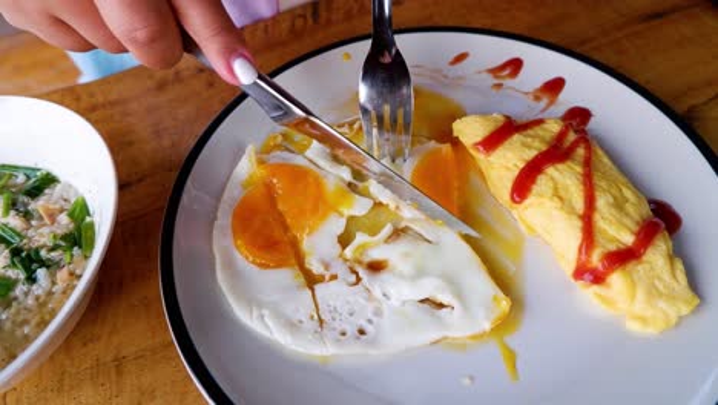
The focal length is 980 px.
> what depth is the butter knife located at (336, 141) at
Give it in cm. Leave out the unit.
38.4
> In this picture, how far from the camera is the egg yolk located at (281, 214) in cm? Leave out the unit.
39.7
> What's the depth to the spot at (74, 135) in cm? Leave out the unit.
39.9
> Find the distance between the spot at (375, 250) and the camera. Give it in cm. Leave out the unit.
37.8
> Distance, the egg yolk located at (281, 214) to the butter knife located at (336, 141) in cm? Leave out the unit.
3.9
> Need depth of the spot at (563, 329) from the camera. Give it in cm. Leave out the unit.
35.6
